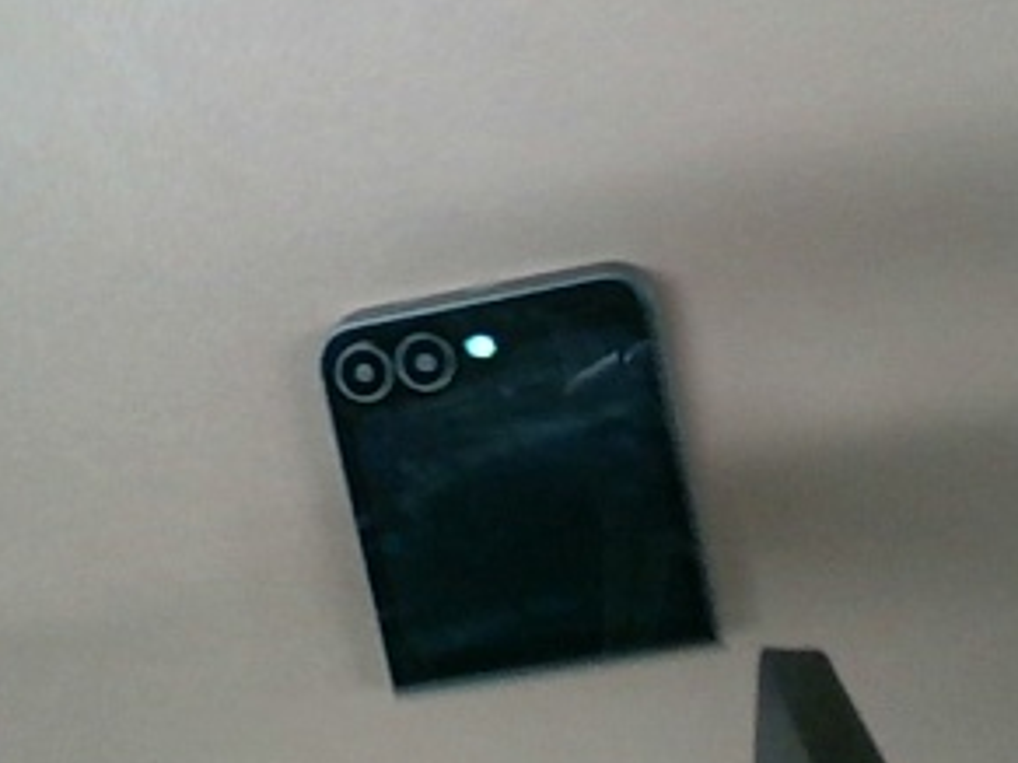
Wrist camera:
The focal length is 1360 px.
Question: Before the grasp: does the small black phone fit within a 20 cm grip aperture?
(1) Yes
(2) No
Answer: (1)

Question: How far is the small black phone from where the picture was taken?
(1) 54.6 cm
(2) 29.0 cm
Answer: (2)

